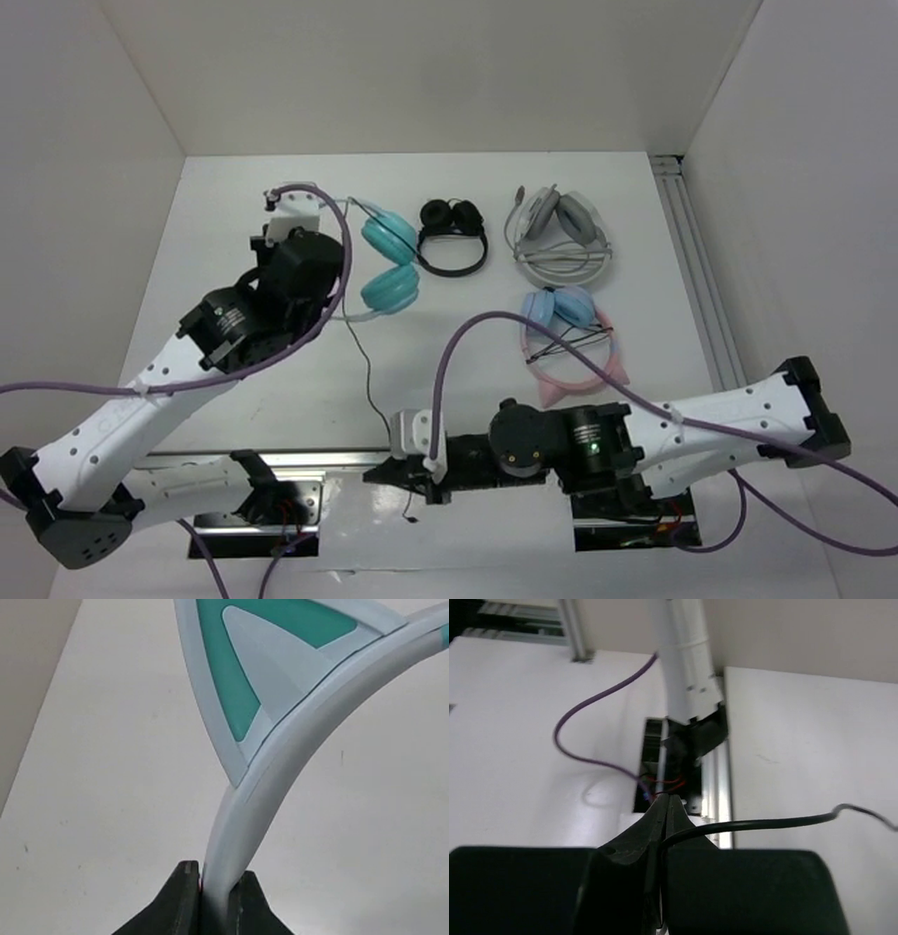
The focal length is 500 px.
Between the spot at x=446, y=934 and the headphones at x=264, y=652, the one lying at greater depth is the spot at x=446, y=934.
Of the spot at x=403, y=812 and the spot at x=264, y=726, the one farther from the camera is the spot at x=403, y=812.
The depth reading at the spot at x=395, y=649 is 0.110 meters.
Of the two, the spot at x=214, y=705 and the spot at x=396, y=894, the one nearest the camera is the spot at x=214, y=705.
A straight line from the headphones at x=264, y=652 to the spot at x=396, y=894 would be 0.357 meters long.
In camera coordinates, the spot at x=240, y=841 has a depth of 0.119 meters.
